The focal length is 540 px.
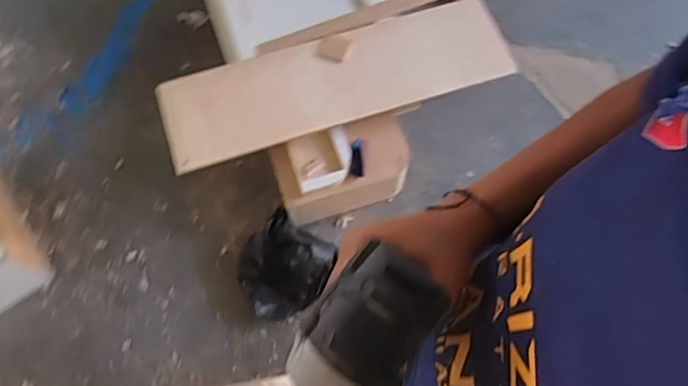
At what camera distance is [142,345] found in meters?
1.381

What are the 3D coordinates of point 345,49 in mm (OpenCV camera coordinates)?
(4, -394, 1474)

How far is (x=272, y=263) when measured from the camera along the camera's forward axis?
1369 millimetres

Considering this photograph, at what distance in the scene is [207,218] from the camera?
148.7 cm

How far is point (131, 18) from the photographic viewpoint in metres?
1.718

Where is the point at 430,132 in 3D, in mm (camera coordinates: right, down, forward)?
(254, -176, 1564)

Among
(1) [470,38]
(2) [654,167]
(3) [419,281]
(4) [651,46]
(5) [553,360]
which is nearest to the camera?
(2) [654,167]

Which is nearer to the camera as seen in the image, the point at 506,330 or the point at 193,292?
the point at 506,330

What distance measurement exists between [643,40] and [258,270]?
1.589 meters

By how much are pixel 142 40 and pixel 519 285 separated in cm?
175.7

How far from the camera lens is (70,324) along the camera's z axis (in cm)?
139.2

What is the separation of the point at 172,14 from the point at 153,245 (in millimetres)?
771

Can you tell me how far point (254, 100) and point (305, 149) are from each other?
0.217 m

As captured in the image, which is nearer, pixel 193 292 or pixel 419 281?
pixel 419 281

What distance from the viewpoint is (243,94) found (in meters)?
1.453

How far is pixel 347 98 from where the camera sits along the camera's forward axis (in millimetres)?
1501

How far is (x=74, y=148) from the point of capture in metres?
1.552

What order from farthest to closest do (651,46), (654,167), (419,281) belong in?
(651,46) > (419,281) > (654,167)

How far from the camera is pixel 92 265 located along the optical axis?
146.5 cm

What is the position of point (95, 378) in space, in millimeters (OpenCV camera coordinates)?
(-622, 465, 1343)

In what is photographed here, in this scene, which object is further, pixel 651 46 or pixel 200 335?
pixel 651 46

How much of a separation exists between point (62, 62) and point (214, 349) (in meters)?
1.050

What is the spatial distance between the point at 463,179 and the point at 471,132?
141 mm
